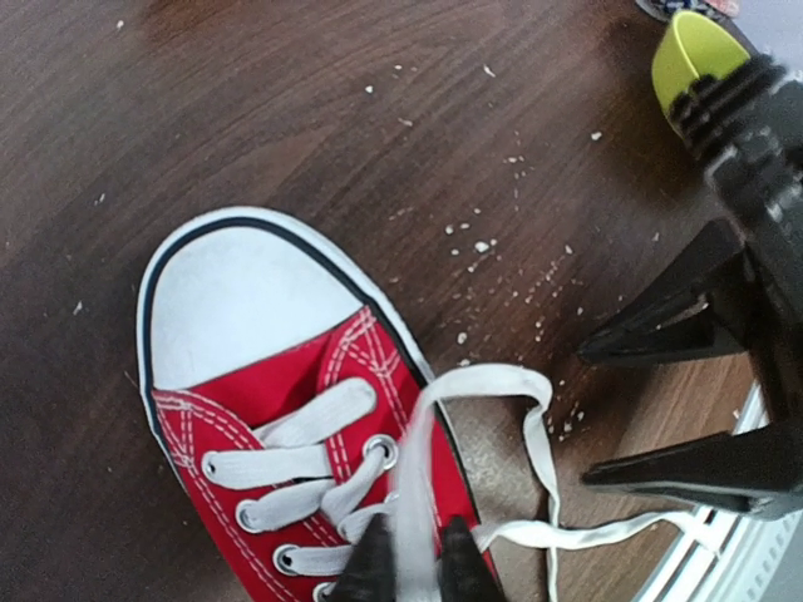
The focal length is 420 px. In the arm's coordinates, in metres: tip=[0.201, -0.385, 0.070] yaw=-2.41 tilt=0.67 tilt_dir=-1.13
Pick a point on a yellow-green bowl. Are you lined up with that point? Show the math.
Yellow-green bowl: at (695, 49)
Spot straight below the gripper: (409, 523)
Error right in the picture ≈ 0.202 m
Error up in the picture ≈ 0.254 m
Picture right, in the arm's axes = (cos(yaw), sin(yaw)) = (cos(-2.41), sin(-2.41)) = (-0.744, -0.668)
Picture up, in the arm's axes = (-sin(yaw), cos(yaw)) = (0.668, -0.744)
Move = error right × picture right + error up × picture up = 0.202 × (-0.744, -0.668) + 0.254 × (0.668, -0.744) = (0.019, -0.324) m
Target = tip + move = (0.201, -0.385) + (0.019, -0.324) = (0.220, -0.709) m
Length of the move = √(0.019² + (-0.324)²) = 0.325 m
Lined up (within 0.02 m)? 0.325 ≥ 0.02, so no
